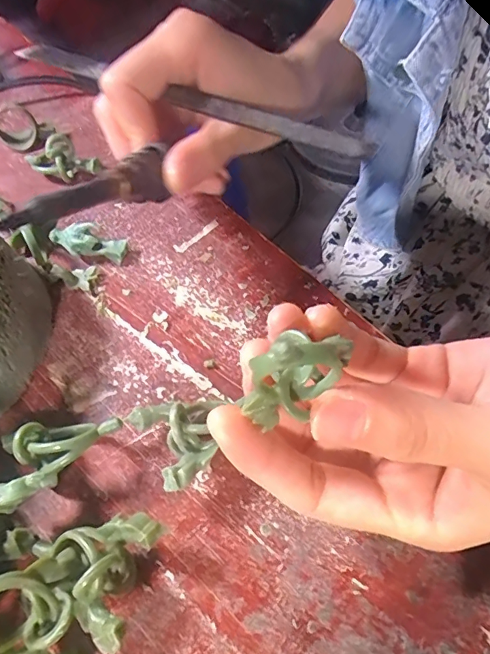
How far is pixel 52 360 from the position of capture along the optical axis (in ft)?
0.673

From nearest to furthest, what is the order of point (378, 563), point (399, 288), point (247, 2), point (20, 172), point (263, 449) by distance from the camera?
point (263, 449) < point (378, 563) < point (20, 172) < point (399, 288) < point (247, 2)

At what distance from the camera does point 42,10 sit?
1591 millimetres

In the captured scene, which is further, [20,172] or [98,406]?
[20,172]

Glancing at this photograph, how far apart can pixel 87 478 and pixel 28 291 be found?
8.4 centimetres

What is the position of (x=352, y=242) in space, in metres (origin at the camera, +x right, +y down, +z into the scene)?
(0.102, -0.080, 0.432)

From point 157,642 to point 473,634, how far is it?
10.1 cm

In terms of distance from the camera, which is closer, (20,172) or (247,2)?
(20,172)

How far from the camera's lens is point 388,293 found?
0.371 meters

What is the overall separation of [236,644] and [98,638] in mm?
43

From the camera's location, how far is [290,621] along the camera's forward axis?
0.149m

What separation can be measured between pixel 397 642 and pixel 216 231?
0.629ft

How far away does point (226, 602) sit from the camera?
6.01 inches

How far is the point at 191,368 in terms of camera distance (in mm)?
201

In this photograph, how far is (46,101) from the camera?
12.24 inches

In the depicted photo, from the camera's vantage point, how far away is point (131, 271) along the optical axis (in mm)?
230

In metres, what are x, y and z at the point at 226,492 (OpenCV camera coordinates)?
(-0.007, 0.062, 0.172)

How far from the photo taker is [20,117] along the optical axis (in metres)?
0.302

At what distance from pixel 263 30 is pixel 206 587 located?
1.855 m

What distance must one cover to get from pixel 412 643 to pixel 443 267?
0.832 feet

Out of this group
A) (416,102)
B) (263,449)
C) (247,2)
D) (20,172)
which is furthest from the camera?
(247,2)

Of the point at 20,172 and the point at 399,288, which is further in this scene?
the point at 399,288

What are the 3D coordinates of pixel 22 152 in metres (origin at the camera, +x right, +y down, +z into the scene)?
(-0.136, -0.107, 0.279)
